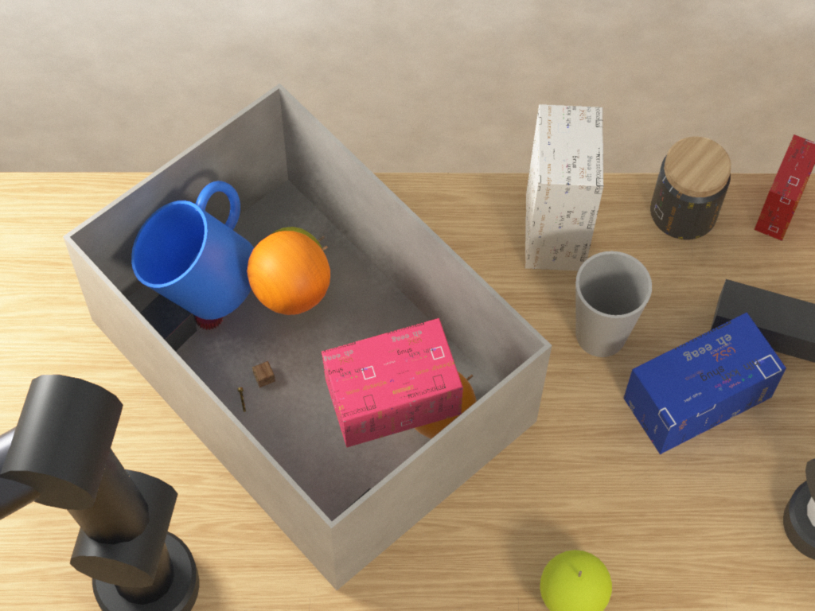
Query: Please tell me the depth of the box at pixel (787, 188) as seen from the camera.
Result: 166 cm
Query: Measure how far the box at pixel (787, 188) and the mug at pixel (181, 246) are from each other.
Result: 61 cm
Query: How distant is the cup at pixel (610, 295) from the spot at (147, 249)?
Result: 46 cm
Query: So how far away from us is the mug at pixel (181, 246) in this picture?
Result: 163 cm
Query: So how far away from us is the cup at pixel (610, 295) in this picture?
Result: 165 cm
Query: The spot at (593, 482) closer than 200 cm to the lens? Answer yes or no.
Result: Yes
